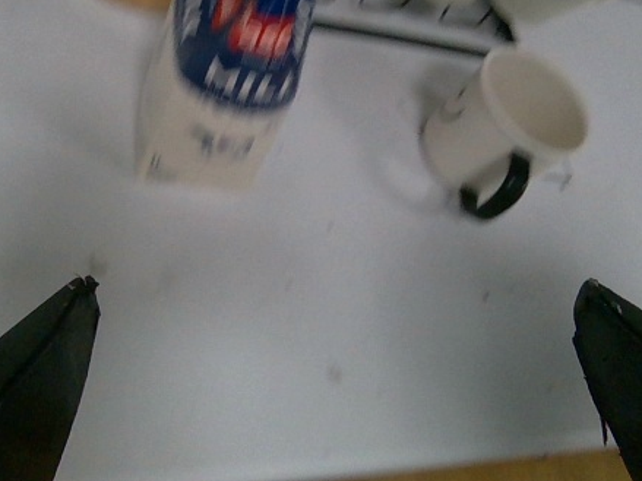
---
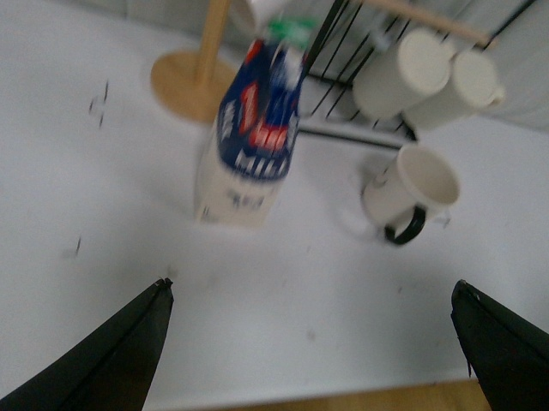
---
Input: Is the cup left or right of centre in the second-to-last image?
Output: right
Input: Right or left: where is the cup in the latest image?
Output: right
